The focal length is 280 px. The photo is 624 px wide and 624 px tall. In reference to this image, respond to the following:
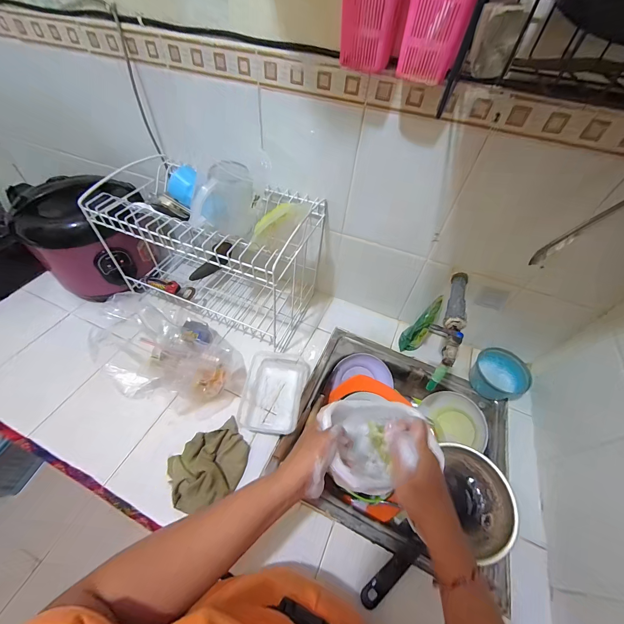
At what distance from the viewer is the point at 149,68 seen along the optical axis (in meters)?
0.544

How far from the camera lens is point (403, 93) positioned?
0.425 meters

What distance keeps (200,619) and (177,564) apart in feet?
0.230

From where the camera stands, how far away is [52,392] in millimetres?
799

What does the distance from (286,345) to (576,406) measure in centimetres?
59.8

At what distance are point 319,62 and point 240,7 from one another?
0.484 ft

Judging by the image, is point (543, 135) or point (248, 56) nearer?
point (543, 135)

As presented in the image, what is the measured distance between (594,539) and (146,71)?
1.118 m

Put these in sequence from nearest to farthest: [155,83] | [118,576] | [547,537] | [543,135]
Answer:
[118,576], [543,135], [547,537], [155,83]

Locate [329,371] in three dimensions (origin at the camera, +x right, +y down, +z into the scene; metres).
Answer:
(0.043, 0.147, 0.692)

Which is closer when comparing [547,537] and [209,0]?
[209,0]

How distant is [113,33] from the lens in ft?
1.743

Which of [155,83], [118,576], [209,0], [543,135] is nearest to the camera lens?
[118,576]

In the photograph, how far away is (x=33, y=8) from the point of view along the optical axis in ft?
1.899

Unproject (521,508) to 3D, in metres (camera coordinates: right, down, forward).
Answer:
(0.418, 0.393, 0.557)

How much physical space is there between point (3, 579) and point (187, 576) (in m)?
1.429

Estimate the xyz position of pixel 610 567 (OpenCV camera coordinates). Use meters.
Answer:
(0.416, 0.355, 0.388)

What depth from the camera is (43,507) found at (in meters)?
1.093

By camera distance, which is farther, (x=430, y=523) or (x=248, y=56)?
(x=248, y=56)

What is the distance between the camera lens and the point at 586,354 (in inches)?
21.15

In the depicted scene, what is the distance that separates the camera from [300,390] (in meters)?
0.621

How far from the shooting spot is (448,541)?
0.284 metres

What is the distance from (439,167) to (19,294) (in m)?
1.096
